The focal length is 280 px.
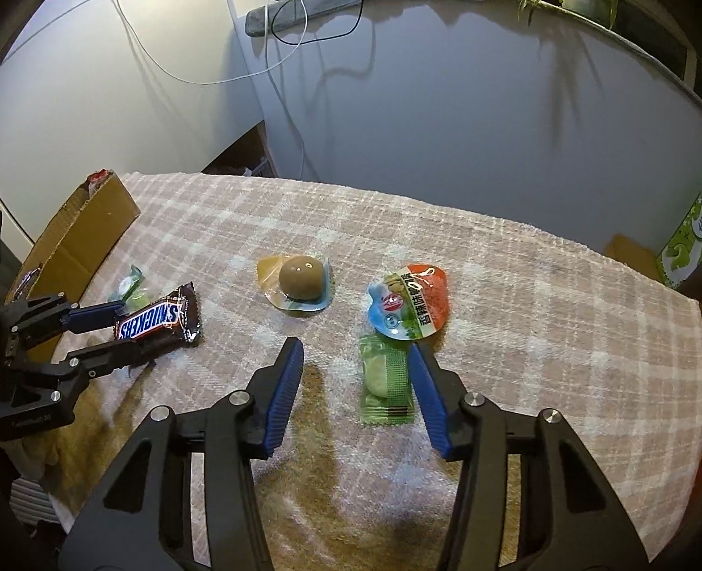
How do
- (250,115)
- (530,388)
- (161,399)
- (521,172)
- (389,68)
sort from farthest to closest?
(250,115) > (521,172) > (389,68) > (161,399) > (530,388)

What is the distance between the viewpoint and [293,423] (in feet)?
0.391

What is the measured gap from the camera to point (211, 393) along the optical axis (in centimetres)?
13.1

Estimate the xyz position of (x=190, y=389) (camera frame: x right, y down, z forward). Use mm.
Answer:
(-94, 61, 133)

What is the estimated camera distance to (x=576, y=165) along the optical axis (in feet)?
1.227

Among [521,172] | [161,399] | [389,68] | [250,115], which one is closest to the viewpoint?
[161,399]

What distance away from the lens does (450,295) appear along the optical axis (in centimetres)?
14.4

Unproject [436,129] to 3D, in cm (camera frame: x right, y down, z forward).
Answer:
(17.8, -32.0, 48.4)

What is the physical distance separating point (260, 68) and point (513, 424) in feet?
2.508

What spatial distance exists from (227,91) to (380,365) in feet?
2.260

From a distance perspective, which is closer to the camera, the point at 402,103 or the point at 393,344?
the point at 393,344

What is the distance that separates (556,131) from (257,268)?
1.831 ft

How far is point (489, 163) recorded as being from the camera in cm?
48.7

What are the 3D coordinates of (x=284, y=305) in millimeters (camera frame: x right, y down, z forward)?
(-37, 11, 152)

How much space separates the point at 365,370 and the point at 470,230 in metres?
0.112

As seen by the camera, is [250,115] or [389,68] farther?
[250,115]

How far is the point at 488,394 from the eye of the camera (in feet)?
0.370

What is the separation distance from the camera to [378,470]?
102mm

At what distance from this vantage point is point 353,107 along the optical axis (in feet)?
1.713

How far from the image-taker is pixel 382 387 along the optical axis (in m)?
0.120

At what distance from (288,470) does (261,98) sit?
776 mm

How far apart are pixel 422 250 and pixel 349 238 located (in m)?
0.047

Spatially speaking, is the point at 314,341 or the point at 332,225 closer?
the point at 314,341
